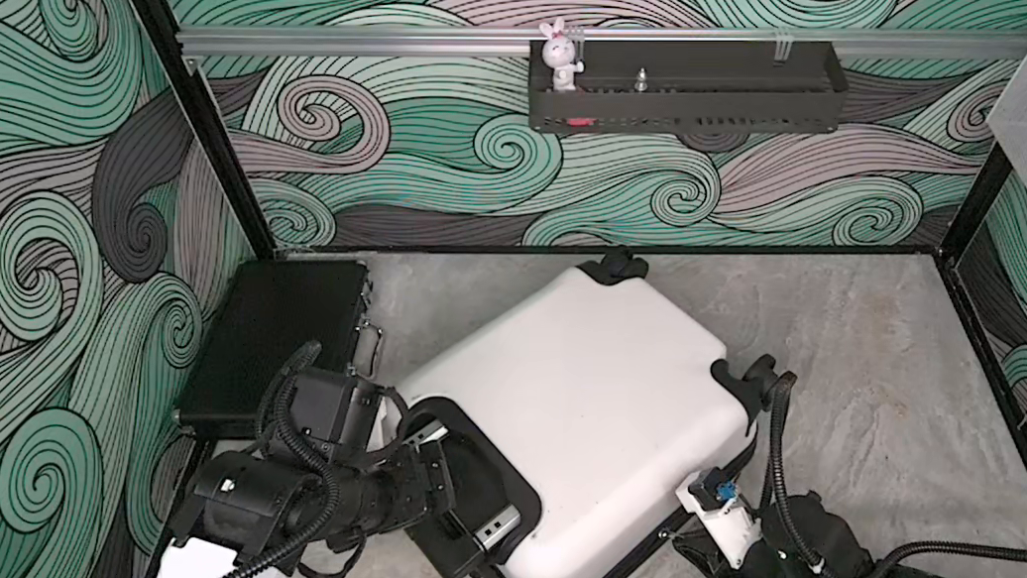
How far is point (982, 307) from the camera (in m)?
1.199
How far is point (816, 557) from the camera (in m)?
0.579
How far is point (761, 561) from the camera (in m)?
0.682
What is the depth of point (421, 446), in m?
0.660
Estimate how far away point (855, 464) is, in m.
0.979
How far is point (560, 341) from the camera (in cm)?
85.9
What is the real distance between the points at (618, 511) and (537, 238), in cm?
63.5
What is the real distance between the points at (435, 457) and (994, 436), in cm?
79.5
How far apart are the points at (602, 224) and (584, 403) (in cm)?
50.7
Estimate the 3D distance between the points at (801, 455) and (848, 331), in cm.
24.2
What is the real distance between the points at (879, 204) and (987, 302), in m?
0.235
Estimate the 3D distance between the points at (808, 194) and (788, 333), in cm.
24.7
